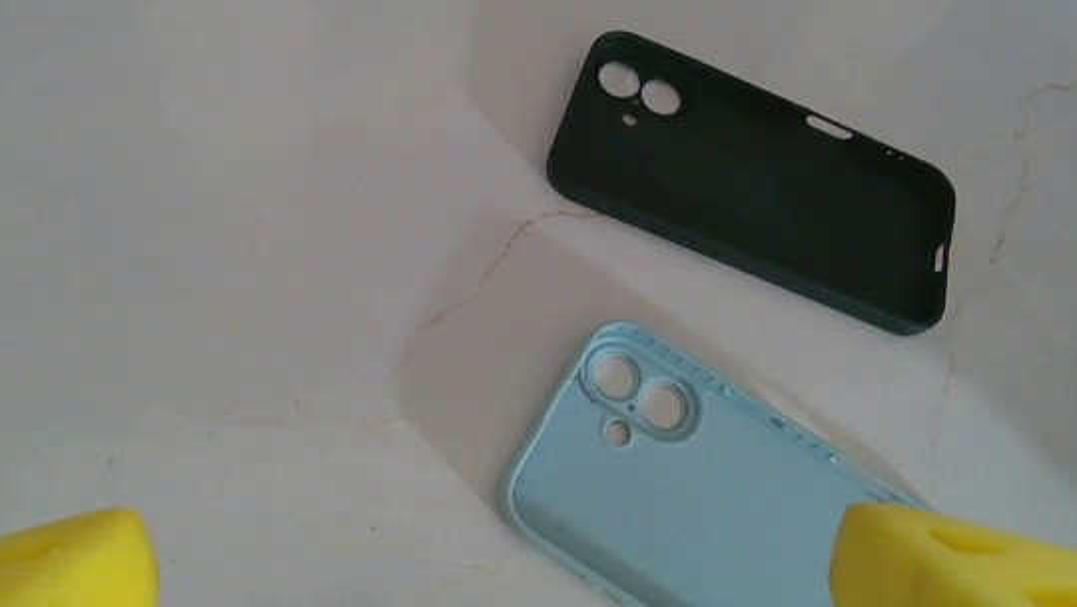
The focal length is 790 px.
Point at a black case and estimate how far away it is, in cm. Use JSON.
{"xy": [748, 176], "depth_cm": 29.0}
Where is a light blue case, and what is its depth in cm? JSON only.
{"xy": [699, 516], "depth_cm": 23.4}
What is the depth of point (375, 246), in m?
0.26
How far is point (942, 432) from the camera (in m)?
0.26
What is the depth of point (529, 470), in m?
0.23
